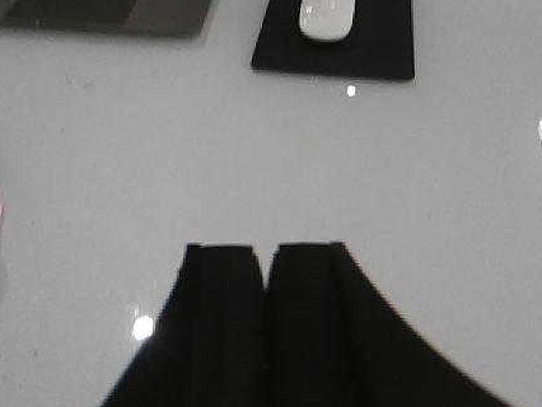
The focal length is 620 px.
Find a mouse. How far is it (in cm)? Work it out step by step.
Location: (328, 4)
Opposite edges: (299, 12), (354, 12)
Apparent size = 354 − 299 = 55 px
Physical size ≈ 5.8 cm
Depth = focal length × physical size / apparent size = 620 × 5.8 / 55 = 65.4 cm
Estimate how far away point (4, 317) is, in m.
0.418
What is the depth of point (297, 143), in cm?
54.9
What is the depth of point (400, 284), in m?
0.433
